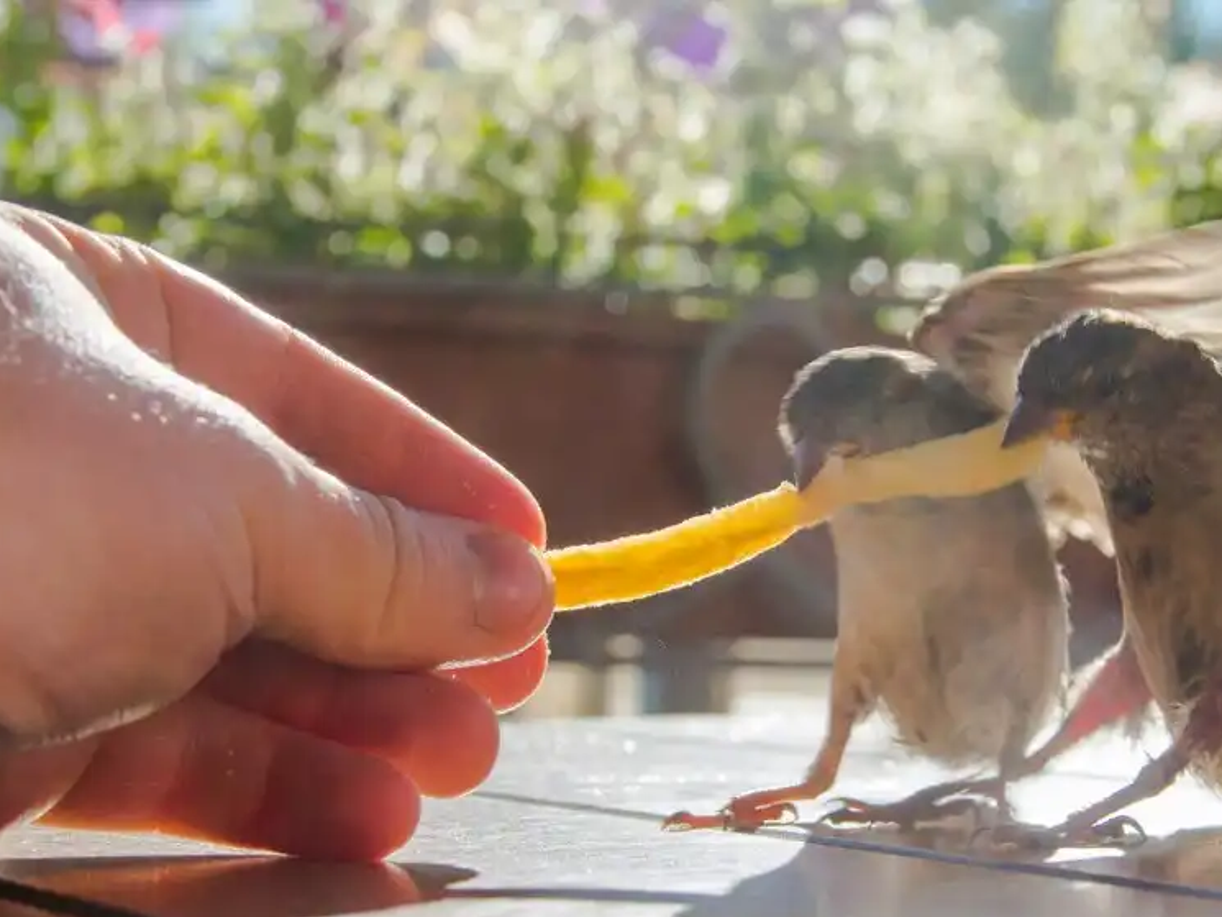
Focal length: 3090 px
- The french fry at pixel <783, 515> — how wide is it in reality?
- 0.7 cm
